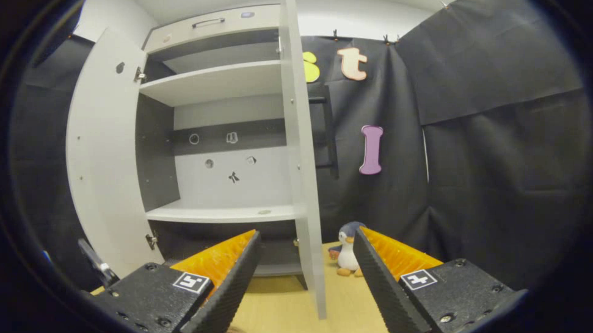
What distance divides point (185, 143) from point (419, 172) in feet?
4.028

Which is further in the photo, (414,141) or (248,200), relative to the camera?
(414,141)

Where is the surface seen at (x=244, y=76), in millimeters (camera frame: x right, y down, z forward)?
(-157, -302, 511)

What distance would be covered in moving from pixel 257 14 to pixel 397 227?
1.361 m

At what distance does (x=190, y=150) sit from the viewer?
2.391 ft

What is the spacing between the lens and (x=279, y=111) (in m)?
0.735

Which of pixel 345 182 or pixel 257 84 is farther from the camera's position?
pixel 345 182

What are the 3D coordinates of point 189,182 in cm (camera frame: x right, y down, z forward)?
(-45.8, 8.1, 74.2)

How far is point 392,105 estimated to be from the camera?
97.7 cm

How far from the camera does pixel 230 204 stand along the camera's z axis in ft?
2.512

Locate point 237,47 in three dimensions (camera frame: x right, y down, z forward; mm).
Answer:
(-206, -455, 525)

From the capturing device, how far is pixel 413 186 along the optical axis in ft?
3.266

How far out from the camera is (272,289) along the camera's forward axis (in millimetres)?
570

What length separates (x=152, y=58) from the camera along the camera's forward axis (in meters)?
0.439

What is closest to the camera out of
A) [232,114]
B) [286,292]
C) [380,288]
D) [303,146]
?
[380,288]

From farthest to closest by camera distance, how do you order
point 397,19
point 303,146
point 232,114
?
point 397,19
point 232,114
point 303,146

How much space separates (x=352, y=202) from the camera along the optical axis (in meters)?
1.048

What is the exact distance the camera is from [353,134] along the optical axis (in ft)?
3.278

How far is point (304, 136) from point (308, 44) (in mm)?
1114

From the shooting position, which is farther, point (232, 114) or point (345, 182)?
point (345, 182)

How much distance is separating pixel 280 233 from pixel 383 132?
802 mm

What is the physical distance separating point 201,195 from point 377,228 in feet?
3.199

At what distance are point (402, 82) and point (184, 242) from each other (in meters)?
1.497
